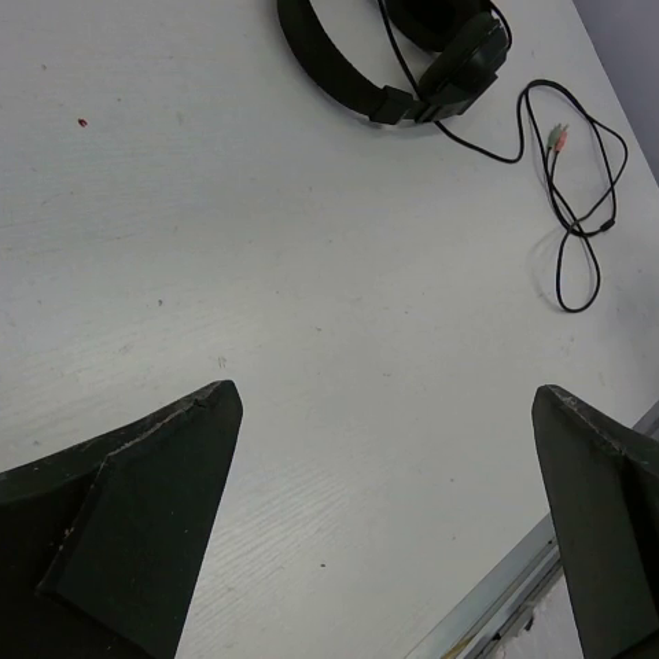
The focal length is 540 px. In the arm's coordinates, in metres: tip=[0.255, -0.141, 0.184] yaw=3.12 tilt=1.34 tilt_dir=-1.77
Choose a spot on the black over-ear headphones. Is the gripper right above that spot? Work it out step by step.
Black over-ear headphones: at (460, 30)
Spot straight below the gripper: (195, 469)
Error right in the image ≈ 0.128 m
Error up in the image ≈ 0.340 m
Image right, in the arm's axes = (cos(yaw), sin(yaw)) = (cos(3.12), sin(3.12)) = (-1.000, 0.022)
Image up, in the arm's axes = (-sin(yaw), cos(yaw)) = (-0.022, -1.000)
Move = error right × image right + error up × image up = 0.128 × (-1.000, 0.022) + 0.340 × (-0.022, -1.000) = (-0.135, -0.337) m
Target = tip + move = (0.255, -0.141) + (-0.135, -0.337) = (0.120, -0.478) m
Distance to move = √((-0.135)² + (-0.337)²) = 0.363 m
Lined up (within 0.02 m)? 0.363 ≥ 0.02, so no
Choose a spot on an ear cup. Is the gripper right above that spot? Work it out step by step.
Ear cup: at (430, 24)
Spot straight below the gripper: (195, 469)
Error right in the image ≈ 0.129 m
Error up in the image ≈ 0.388 m
Image right, in the arm's axes = (cos(yaw), sin(yaw)) = (cos(3.12), sin(3.12)) = (-1.000, 0.022)
Image up, in the arm's axes = (-sin(yaw), cos(yaw)) = (-0.022, -1.000)
Move = error right × image right + error up × image up = 0.129 × (-1.000, 0.022) + 0.388 × (-0.022, -1.000) = (-0.138, -0.385) m
Target = tip + move = (0.255, -0.141) + (-0.138, -0.385) = (0.117, -0.526) m
Distance to move = √((-0.138)² + (-0.385)²) = 0.409 m
Lined up (within 0.02 m)? 0.409 ≥ 0.02, so no
